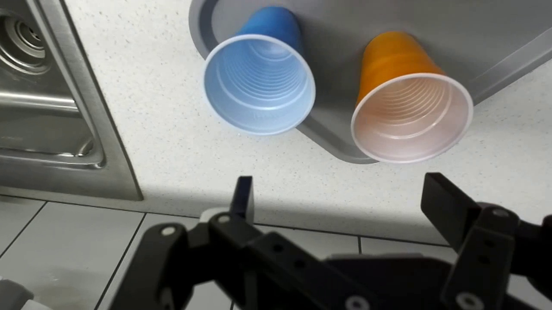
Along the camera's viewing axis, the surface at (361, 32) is 330 mm out.
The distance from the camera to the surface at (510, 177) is 444 mm.
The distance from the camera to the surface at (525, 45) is 319 mm.
